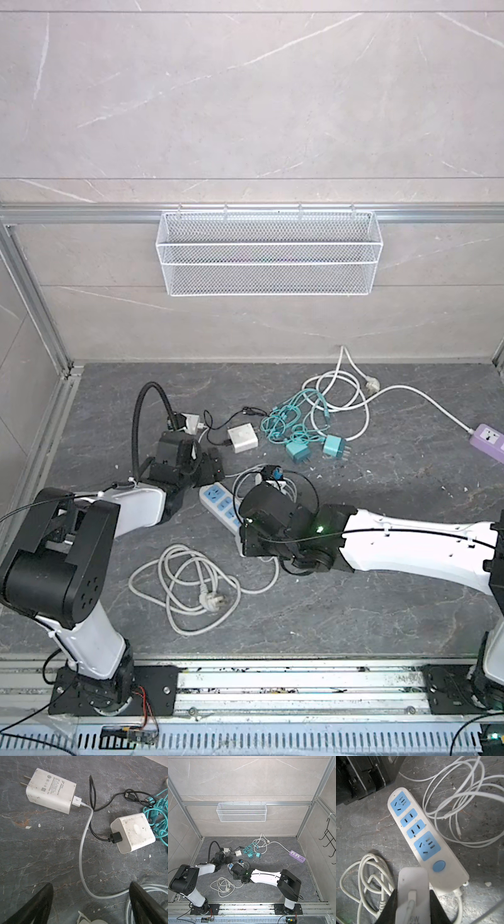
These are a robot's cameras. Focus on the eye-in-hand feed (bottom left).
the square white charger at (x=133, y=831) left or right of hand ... right
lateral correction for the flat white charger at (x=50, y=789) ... left
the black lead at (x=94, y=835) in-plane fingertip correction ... 1 cm to the right / 2 cm up
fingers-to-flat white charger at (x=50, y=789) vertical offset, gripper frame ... 8 cm up
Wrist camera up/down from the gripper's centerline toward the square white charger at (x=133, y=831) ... up
